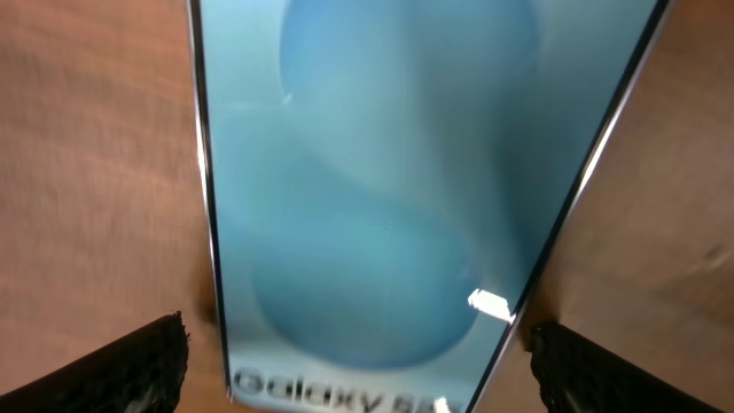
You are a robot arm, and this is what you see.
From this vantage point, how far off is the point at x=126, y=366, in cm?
7.2 cm

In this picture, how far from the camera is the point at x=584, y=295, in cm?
8.9 cm

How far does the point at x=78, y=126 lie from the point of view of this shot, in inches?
3.0 in

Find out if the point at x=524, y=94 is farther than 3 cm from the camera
Yes

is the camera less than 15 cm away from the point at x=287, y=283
Yes

